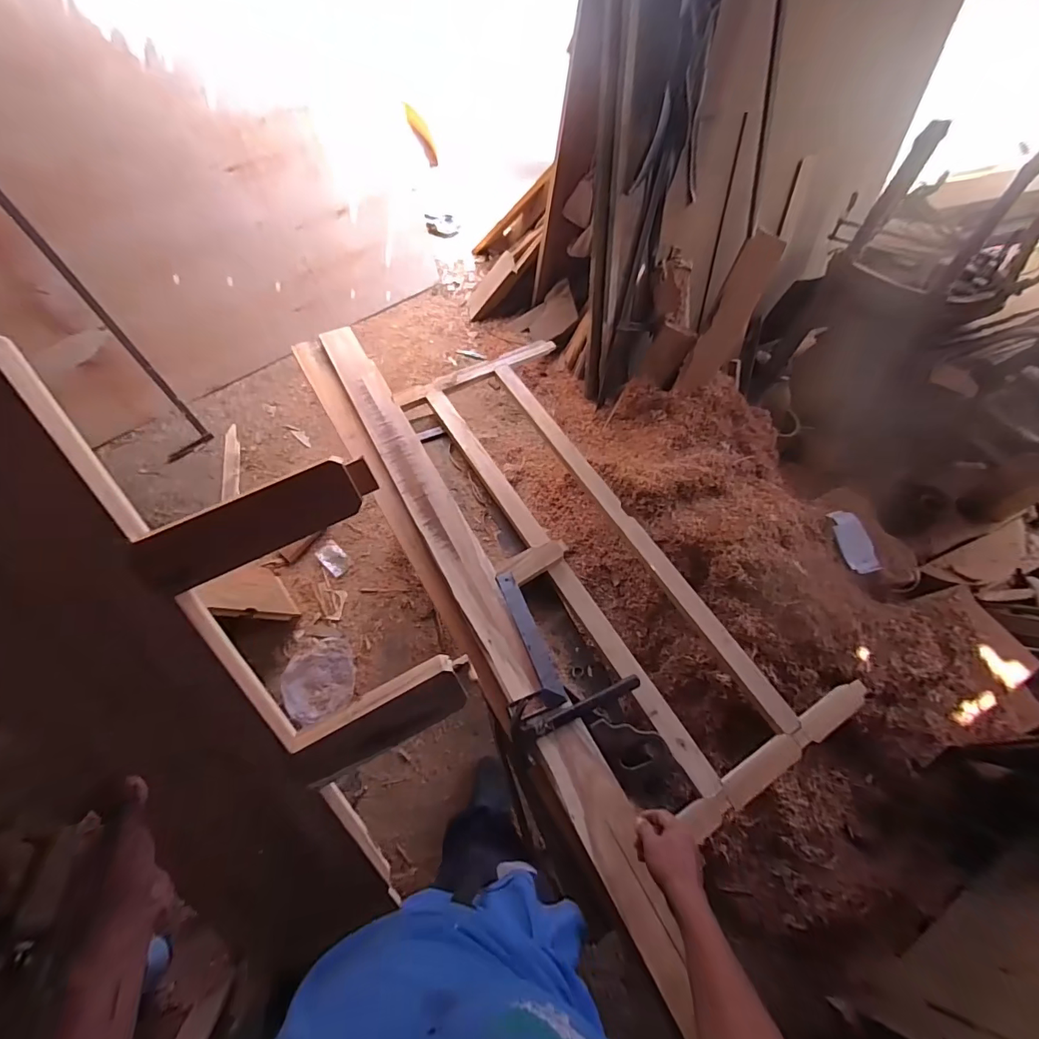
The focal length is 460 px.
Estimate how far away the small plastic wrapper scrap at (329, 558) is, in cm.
162.1
